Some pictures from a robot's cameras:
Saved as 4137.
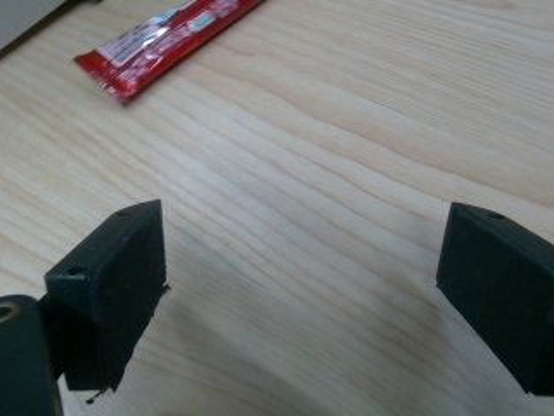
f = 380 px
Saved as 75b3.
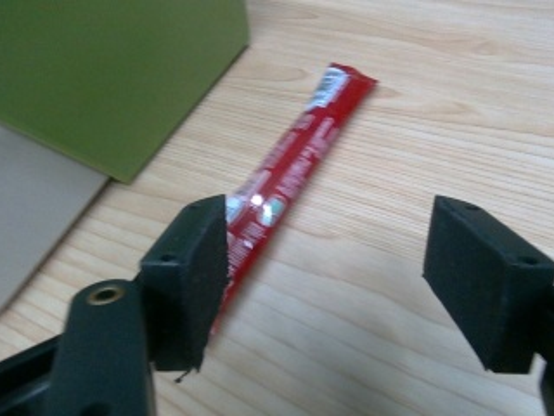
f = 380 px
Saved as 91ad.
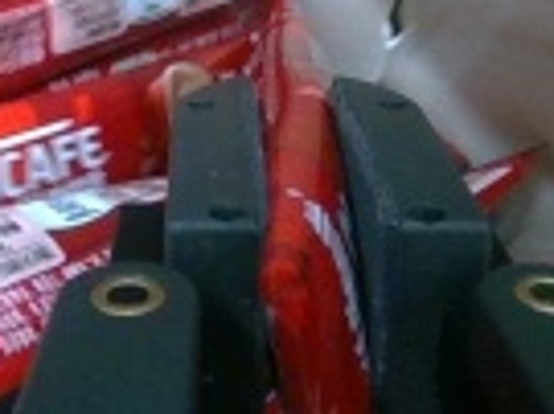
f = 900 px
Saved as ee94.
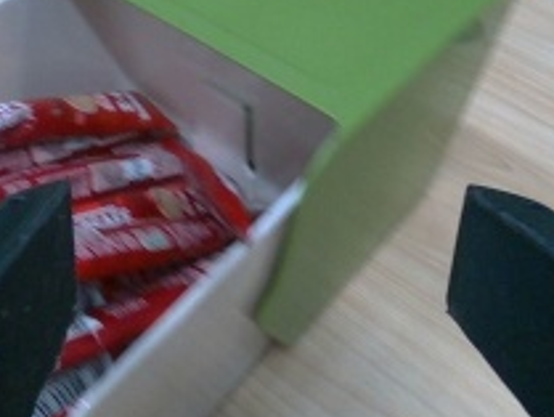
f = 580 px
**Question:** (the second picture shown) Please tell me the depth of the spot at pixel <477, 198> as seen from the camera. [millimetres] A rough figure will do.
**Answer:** Estimated at 147 millimeters.

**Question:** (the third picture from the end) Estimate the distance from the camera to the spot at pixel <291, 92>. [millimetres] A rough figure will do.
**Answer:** Somewhere near 196 millimeters.

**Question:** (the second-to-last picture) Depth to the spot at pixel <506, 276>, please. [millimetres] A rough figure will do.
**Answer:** It's 75 millimeters away.

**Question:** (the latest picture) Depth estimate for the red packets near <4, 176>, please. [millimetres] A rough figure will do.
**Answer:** It's roughly 189 millimeters from the lens.

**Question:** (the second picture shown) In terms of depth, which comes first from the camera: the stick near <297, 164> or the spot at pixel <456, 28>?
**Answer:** The stick near <297, 164> is closer.

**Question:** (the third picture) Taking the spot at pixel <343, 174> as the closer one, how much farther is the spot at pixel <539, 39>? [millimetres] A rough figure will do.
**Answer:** The spot at pixel <539, 39> is farther by 55 millimeters.

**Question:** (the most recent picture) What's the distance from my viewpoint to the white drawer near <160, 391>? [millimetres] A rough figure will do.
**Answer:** That's 150 millimeters.

